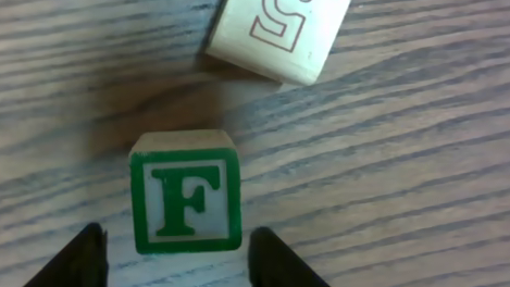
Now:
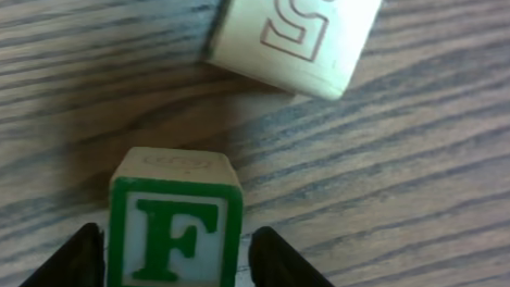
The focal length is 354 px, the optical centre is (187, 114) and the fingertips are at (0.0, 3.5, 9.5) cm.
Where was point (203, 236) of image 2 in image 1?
[210, 193]
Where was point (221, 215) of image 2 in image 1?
[222, 174]
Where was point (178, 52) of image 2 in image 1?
[182, 44]
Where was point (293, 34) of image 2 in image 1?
[276, 29]
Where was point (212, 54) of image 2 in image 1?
[210, 46]
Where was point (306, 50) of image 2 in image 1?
[286, 42]
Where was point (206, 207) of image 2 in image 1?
[209, 169]
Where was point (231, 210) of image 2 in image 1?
[229, 168]
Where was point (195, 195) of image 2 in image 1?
[199, 159]
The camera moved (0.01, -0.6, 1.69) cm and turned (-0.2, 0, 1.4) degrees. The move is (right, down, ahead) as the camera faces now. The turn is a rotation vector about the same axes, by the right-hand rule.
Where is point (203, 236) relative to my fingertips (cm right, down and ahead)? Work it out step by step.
Same point in image 1: (210, 193)
Lens distortion: small
Corrected for the turn = (210, 193) rotated by (0.2, 0, -1.4) degrees = (212, 191)
Disparity in y = 191 - 236 = -45 px
Pixels from centre = 191 - 114 = 77 px
Depth = (focal length × move down - pixels from centre × move ahead) / disparity = (354 × (-0.6) - 77 × 1.69) / (-45) = (-212.4 - 130.13) / (-45) = -342.53 / (-45) = 7.6 cm
Right of the camera = (x - centre x) × depth / focal length = (203 - 187) × 7.6 / 354 = 0.3 cm
Down from the camera = (y - centre y) × depth / focal length = (236 - 114) × 7.6 / 354 = 2.6 cm
Offset = (right, down, depth) - fingertips = (0.3, 2.6, 7.6) - (0.0, 3.5, 9.5) = (0.3, -0.9, -1.9) cm
Between the fingers? maybe
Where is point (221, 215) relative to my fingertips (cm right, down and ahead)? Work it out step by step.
Same point in image 1: (222, 174)
Lens distortion: small
Corrected for the turn = (222, 174) rotated by (0.2, 0, -1.4) degrees = (223, 172)
Disparity in y = 172 - 215 = -43 px
Pixels from centre = 172 - 114 = 58 px
Depth = (focal length × move down - pixels from centre × move ahead) / disparity = (354 × (-0.6) - 58 × 1.69) / (-43) = (-212.4 - 98.02) / (-43) = -310.42 / (-43) = 7.2 cm
Right of the camera = (x - centre x) × depth / focal length = (221 - 187) × 7.2 / 354 = 0.7 cm
Down from the camera = (y - centre y) × depth / focal length = (215 - 114) × 7.2 / 354 = 2.1 cm
Offset = (right, down, depth) - fingertips = (0.7, 2.1, 7.2) - (0.0, 3.5, 9.5) = (0.7, -1.4, -2.3) cm
Between the fingers? no
